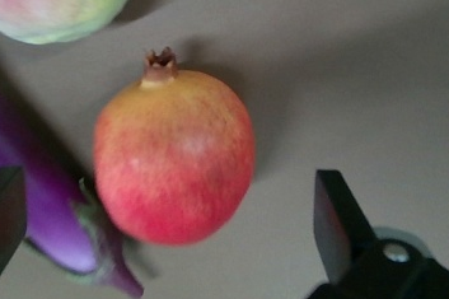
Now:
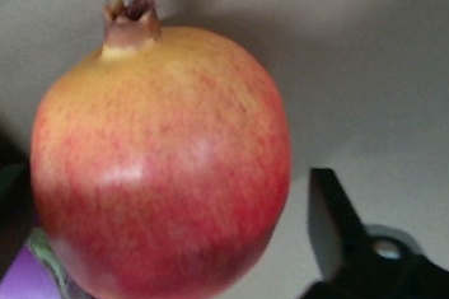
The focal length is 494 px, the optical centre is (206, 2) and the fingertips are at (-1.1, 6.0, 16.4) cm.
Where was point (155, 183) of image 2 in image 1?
[173, 159]
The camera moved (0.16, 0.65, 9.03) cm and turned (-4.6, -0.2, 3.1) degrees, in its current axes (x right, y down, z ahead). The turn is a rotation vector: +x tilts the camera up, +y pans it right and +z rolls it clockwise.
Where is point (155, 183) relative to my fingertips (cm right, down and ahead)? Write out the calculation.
Match in image 1: (173, 159)
Lens distortion: small
With the camera's turn undone = (173, 159) rotated by (4.6, 0.2, -3.1) degrees = (183, 118)
Disparity in y = 118 - 183 = -65 px
Pixels from centre = 118 - 2 = 116 px
Depth = (focal length · move down - pixels from centre · move ahead) / disparity = (494 · 0.65 - 116 · 9.03) / (-65) = (321.1 - 1047.48) / (-65) = -726.38 / (-65) = 11.2 cm
Right of the camera = (x - centre x) · depth / focal length = (155 - 206) · 11.2 / 494 = -1.2 cm
Down from the camera = (y - centre y) · depth / focal length = (183 - 2) · 11.2 / 494 = 4.1 cm
Offset = (right, down, depth) - fingertips = (-1.2, 4.1, 11.2) - (-1.1, 6.0, 16.4) = (-0.1, -1.9, -5.2) cm
Between the fingers? no
